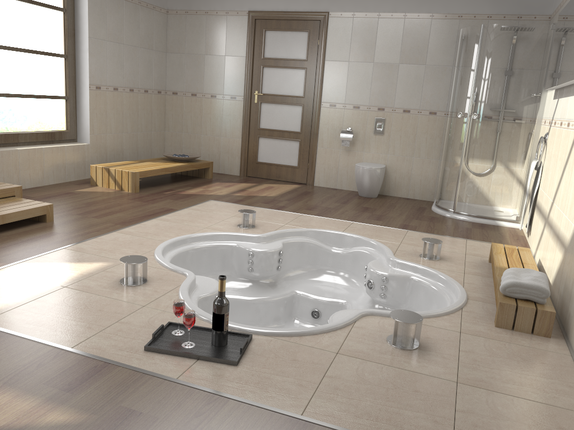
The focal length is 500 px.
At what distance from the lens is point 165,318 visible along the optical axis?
2.37 meters

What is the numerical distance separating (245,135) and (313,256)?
118 inches

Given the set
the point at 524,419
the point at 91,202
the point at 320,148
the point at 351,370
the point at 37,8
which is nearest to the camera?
the point at 524,419

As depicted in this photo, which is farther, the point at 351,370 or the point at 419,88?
the point at 419,88

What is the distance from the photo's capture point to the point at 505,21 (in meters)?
5.37

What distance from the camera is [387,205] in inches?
219

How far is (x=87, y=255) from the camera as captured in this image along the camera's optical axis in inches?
125

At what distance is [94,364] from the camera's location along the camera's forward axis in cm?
193

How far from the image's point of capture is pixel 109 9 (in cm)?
571

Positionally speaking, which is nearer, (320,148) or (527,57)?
(527,57)

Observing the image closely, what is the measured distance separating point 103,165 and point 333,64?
9.75 feet

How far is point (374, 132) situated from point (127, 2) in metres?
3.37

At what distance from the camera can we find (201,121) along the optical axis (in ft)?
22.6

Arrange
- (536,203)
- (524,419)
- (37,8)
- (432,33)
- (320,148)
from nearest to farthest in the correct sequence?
(524,419) → (536,203) → (37,8) → (432,33) → (320,148)

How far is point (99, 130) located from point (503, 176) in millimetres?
4486

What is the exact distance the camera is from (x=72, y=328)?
7.24 feet

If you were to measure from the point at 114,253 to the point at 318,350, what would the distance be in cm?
169

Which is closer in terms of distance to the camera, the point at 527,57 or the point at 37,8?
the point at 527,57

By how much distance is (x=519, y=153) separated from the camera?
4.78 meters

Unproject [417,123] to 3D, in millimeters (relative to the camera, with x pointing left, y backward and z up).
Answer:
(-1544, -5889, 1086)

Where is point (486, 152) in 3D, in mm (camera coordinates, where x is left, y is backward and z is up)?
(-1957, -4883, 619)

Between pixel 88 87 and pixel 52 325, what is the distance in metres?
4.07

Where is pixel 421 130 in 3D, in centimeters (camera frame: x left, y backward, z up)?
(-159, -589, 100)
